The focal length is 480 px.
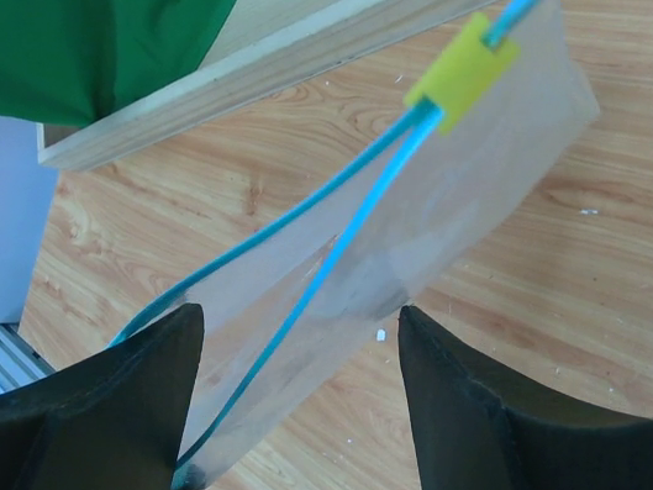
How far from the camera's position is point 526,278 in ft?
1.00

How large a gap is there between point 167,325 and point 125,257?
1.423ft

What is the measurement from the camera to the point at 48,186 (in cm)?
65.4

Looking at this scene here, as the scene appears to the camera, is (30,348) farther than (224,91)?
Yes

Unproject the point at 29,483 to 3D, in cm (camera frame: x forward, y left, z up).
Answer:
(6.0, 3.8, -3.1)

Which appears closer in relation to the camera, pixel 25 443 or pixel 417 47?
pixel 25 443

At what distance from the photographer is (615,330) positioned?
0.28 m

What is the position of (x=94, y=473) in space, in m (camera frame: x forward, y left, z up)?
(0.078, 0.039, -0.038)

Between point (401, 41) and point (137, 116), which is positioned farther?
point (137, 116)

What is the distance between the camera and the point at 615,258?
0.28m

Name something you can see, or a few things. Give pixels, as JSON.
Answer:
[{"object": "yellow slider", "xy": [465, 73]}, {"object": "bag", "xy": [459, 199]}, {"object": "zipper strips", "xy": [328, 263]}]

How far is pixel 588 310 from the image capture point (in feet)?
0.94

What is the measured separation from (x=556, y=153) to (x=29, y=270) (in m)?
0.69

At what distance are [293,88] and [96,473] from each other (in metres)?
0.38

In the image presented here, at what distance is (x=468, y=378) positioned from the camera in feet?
0.29

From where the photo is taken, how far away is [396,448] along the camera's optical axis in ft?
1.12

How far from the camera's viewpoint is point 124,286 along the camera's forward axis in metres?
0.52

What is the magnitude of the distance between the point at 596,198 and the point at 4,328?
2.383 ft
